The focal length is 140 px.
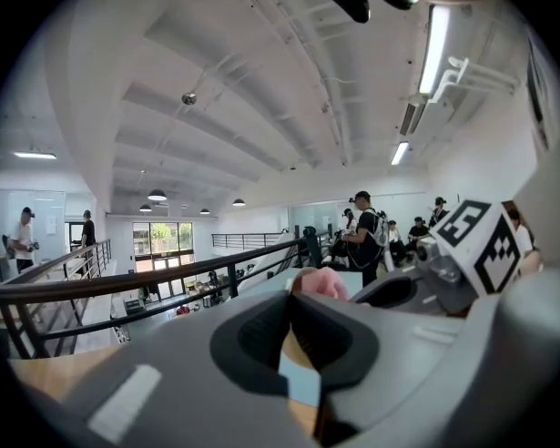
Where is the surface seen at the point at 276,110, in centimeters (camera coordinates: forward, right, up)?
(256.0, -10.8, 254.0)

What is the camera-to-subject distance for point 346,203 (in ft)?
16.454

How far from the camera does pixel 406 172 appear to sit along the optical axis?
360.8 cm

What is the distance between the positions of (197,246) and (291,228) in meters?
5.437

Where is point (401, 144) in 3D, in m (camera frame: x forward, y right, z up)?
(2.187, 2.711, 1.803)

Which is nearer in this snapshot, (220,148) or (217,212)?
(220,148)

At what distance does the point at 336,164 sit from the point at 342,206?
1.681 m

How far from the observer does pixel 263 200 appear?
644.1 cm

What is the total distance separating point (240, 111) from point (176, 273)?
347.3 cm

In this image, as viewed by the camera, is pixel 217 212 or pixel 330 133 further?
pixel 217 212

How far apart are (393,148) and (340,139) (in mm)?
2121

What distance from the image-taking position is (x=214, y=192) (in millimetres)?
7165

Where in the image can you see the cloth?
[321, 284]

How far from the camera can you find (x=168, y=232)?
246.18 inches

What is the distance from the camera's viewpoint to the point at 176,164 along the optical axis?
13.666 ft

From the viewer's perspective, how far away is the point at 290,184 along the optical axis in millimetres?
5823

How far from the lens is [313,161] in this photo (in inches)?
196.86

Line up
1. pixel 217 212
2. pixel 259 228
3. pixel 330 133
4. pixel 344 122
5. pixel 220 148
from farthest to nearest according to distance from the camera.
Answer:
pixel 217 212, pixel 259 228, pixel 220 148, pixel 330 133, pixel 344 122
